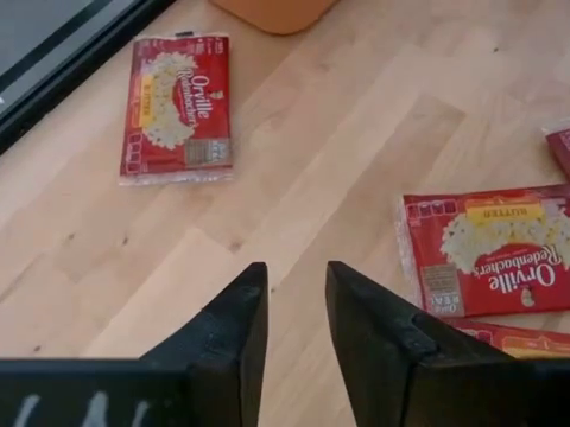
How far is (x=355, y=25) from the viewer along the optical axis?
16.98 inches

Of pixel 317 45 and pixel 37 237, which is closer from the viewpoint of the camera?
pixel 37 237

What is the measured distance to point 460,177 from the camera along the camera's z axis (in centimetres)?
36.0

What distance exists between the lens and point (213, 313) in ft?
0.239

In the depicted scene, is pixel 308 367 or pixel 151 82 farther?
pixel 151 82

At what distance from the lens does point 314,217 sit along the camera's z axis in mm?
343

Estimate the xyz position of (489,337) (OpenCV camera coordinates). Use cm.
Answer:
(15.2, 9.2, 29.1)

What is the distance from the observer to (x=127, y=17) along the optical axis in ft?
1.358

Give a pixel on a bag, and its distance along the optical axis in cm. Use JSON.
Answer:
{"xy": [176, 104], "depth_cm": 37.0}

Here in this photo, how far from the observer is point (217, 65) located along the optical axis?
0.390 m

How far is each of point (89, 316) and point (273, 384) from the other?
16.0cm

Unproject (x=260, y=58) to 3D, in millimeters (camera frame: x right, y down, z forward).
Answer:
(-27, -166, 413)

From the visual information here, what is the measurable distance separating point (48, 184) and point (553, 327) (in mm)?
452

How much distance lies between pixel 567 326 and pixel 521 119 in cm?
19.6

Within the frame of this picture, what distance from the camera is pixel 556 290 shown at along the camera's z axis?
309mm

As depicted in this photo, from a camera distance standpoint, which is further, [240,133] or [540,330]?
[240,133]

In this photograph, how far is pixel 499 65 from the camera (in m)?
0.411

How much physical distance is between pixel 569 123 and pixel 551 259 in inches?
5.86
